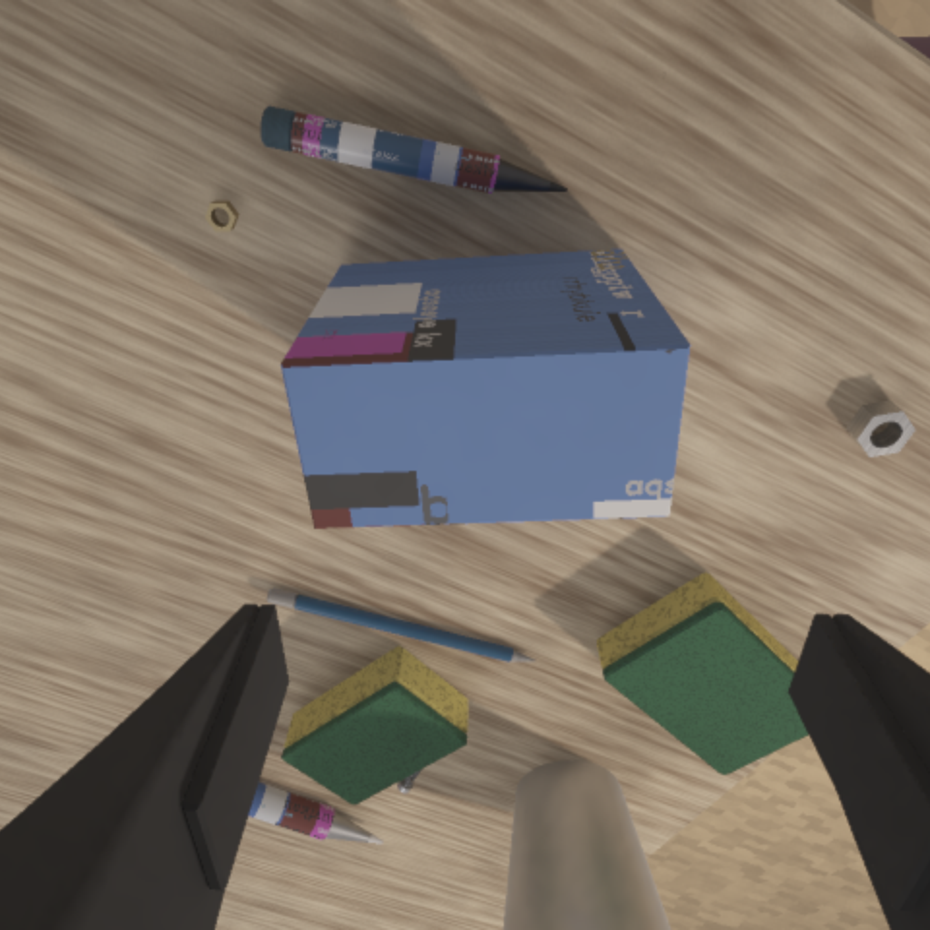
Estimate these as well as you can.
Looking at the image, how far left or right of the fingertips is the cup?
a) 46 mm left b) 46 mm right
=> b
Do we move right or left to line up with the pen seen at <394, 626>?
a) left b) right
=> a
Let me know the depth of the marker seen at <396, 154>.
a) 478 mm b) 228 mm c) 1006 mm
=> b
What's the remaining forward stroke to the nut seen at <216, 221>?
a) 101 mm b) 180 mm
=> b
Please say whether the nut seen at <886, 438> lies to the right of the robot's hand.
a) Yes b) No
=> a
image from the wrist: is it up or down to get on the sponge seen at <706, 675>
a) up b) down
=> b
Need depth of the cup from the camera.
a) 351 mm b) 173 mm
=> a
